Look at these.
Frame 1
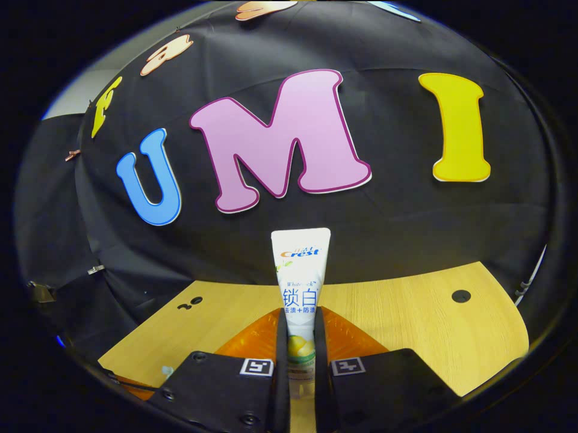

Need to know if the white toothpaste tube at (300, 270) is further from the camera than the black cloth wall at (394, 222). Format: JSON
{"result": false}

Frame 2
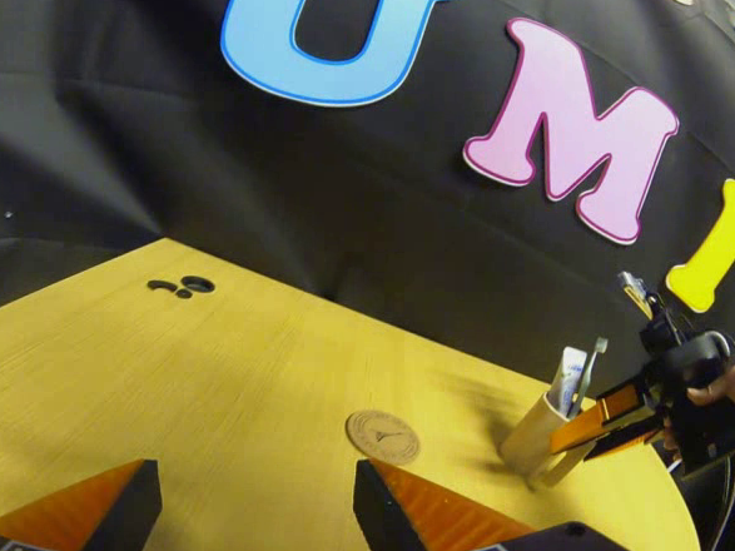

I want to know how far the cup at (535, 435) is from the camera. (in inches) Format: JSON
{"result_in": 17}

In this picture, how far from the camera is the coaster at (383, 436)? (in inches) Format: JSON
{"result_in": 16}

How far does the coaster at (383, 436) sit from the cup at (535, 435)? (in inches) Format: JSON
{"result_in": 8}

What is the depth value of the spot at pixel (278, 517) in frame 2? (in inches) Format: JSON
{"result_in": 10}

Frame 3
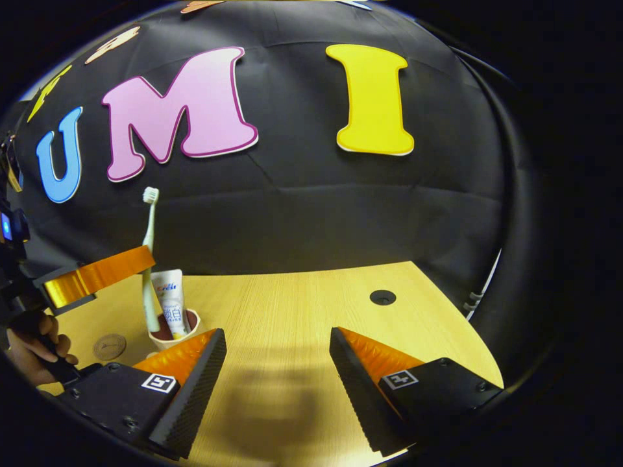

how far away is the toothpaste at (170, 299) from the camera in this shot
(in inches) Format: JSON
{"result_in": 8}

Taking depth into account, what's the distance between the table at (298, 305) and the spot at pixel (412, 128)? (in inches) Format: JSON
{"result_in": 19}

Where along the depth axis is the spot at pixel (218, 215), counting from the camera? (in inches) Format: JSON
{"result_in": 16}

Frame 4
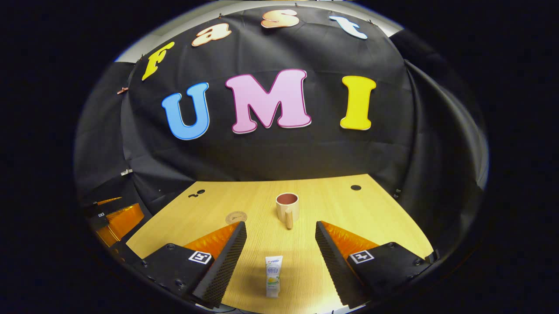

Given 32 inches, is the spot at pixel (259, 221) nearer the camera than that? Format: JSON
{"result": true}

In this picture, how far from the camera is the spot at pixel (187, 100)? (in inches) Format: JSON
{"result_in": 21}

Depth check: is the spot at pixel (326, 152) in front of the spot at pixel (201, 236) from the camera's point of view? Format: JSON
{"result": false}

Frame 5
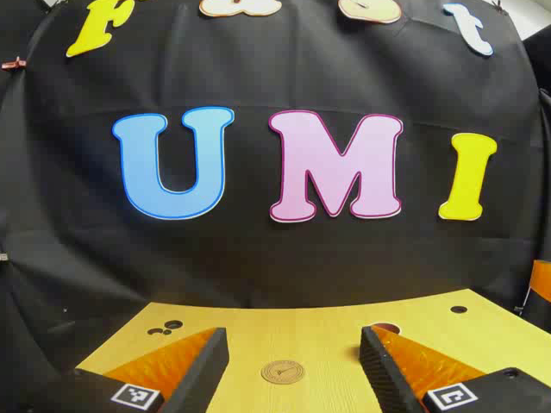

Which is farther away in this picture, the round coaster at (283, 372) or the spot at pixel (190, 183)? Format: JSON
{"result": "spot at pixel (190, 183)"}

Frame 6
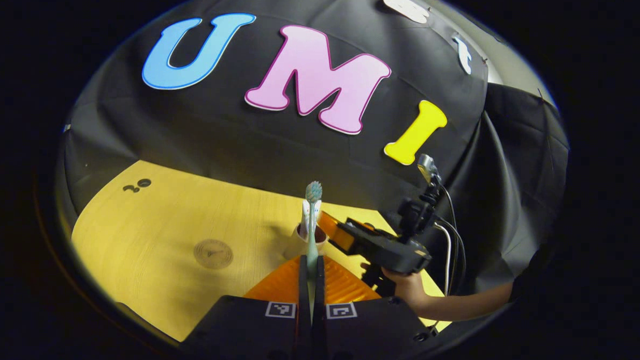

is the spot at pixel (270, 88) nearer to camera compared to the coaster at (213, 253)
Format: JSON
{"result": false}

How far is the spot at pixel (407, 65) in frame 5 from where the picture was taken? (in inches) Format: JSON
{"result_in": 25}

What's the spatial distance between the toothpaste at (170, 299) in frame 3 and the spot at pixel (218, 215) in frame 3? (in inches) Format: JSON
{"result_in": 9}

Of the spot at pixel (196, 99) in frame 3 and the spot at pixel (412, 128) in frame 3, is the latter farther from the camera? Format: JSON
{"result": true}

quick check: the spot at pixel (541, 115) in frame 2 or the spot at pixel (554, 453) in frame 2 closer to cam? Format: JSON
{"result": "spot at pixel (554, 453) in frame 2"}

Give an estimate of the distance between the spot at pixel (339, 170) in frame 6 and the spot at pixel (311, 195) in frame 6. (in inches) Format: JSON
{"result_in": 18}

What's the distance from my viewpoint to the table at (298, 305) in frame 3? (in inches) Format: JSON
{"result_in": 15}

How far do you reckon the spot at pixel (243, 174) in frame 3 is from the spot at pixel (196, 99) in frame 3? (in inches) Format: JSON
{"result_in": 8}

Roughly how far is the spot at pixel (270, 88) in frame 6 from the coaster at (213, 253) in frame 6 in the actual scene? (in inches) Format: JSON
{"result_in": 19}

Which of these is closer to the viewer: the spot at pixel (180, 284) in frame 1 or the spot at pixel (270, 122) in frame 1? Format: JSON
{"result": "spot at pixel (270, 122) in frame 1"}

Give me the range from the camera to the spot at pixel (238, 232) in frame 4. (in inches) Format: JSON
{"result_in": 4}

